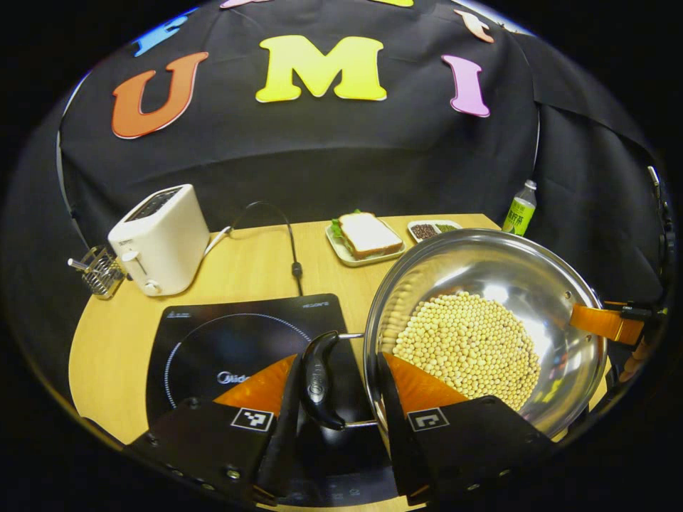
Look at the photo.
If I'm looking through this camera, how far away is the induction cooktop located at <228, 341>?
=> Close to 227mm.
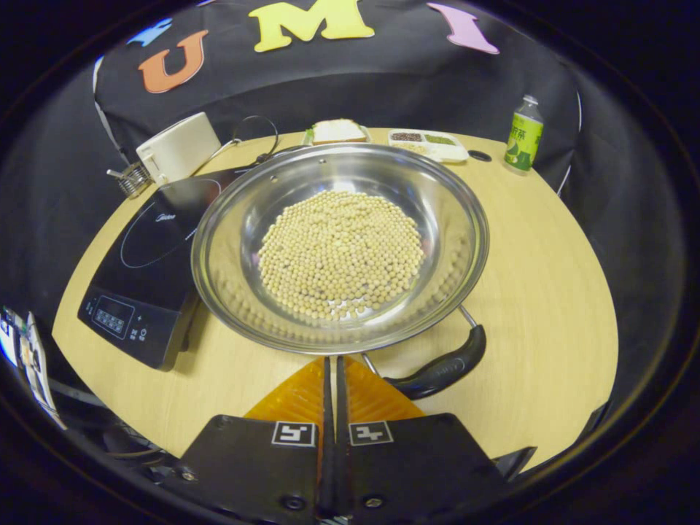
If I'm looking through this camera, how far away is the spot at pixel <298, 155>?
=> Close to 259mm.
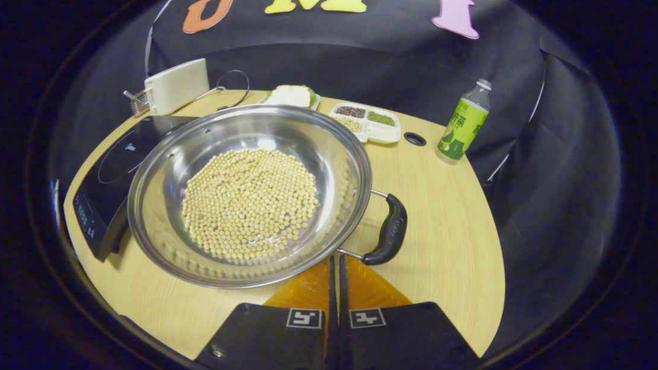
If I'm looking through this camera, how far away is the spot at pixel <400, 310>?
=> Close to 63mm.
